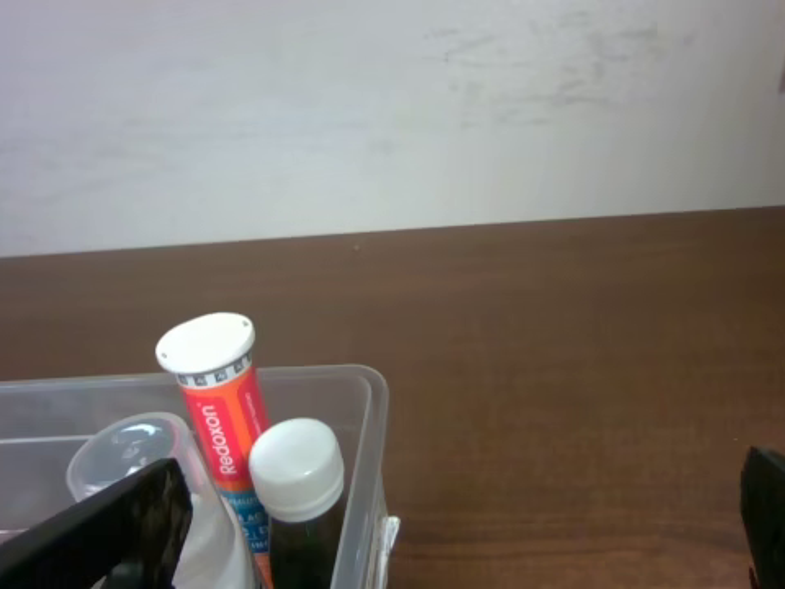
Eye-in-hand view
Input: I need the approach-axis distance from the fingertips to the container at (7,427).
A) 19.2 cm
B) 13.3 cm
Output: B
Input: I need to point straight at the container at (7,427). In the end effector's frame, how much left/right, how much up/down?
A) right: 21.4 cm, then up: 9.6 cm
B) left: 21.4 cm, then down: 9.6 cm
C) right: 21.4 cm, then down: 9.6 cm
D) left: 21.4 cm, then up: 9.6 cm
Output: B
